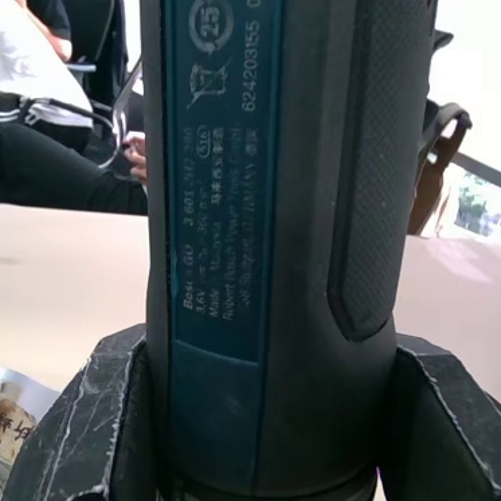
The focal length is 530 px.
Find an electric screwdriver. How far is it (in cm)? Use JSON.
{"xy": [285, 70], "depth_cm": 5.7}
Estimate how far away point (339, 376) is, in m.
0.068
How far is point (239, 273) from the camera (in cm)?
6.3
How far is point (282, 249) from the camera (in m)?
0.062
